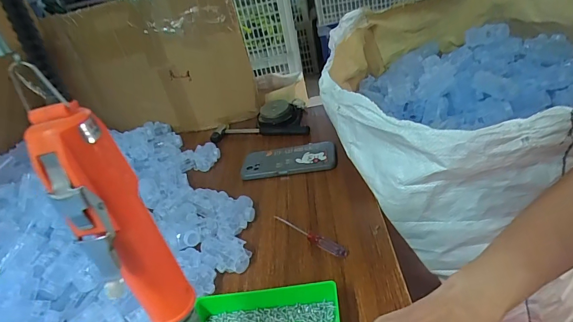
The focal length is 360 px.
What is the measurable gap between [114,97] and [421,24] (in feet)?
2.17

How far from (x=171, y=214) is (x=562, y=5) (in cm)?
64.4

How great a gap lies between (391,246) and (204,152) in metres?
0.39

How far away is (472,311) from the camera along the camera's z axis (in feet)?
0.93

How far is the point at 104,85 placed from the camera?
2.465ft

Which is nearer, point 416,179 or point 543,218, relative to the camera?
point 543,218

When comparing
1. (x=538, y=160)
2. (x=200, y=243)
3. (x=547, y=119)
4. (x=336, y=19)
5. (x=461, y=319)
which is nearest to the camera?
(x=461, y=319)

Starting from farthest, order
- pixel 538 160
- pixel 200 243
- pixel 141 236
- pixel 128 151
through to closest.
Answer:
pixel 128 151, pixel 200 243, pixel 538 160, pixel 141 236

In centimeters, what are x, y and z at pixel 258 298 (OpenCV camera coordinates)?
(-2.9, 14.2, 37.0)

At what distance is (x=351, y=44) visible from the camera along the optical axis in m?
0.74

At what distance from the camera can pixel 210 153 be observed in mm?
676

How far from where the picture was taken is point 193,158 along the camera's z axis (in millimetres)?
667

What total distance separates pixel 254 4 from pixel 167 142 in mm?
1297

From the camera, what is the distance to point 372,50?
79.5 cm

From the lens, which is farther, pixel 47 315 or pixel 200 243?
pixel 200 243

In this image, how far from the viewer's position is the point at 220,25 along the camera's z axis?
69.1 centimetres

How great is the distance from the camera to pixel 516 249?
31.3cm

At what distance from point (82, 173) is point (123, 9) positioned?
0.60m

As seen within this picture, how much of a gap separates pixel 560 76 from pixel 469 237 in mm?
267

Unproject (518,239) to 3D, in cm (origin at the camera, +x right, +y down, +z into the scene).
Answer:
(20.5, 7.0, 31.9)

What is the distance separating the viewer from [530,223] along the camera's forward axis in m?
0.33

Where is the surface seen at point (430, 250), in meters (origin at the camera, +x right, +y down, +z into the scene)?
(0.201, 0.126, 0.503)
